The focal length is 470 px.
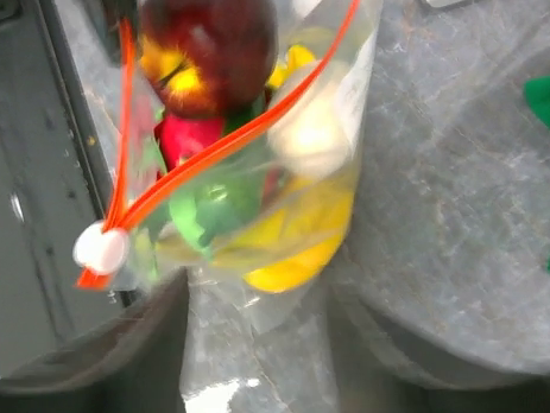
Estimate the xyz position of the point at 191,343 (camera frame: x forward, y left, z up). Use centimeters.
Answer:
(37.0, 6.7, -11.1)

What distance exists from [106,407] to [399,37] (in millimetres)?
431

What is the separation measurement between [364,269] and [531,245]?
0.14 metres

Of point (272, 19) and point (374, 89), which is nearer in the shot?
point (272, 19)

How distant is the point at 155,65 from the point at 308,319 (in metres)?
0.23

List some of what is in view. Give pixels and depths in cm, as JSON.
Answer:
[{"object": "white slider", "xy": [101, 248], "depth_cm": 15.2}]

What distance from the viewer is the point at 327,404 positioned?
0.36 m

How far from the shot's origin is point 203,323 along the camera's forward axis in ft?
1.23

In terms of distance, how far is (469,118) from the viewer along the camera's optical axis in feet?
1.35

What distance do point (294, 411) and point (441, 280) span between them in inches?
6.23

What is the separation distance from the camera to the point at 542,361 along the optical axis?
367mm

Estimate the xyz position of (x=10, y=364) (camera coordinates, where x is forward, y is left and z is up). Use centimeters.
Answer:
(36.4, 21.5, -12.9)

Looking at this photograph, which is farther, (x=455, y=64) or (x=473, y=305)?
(x=455, y=64)

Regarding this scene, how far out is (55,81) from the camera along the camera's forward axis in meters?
0.42

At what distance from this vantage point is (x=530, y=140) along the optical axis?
1.337 ft

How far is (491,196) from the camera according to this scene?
1.301 feet

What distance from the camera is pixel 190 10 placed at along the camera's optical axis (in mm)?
217

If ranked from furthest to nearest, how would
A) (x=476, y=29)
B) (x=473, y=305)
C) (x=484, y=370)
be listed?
(x=476, y=29) > (x=473, y=305) > (x=484, y=370)
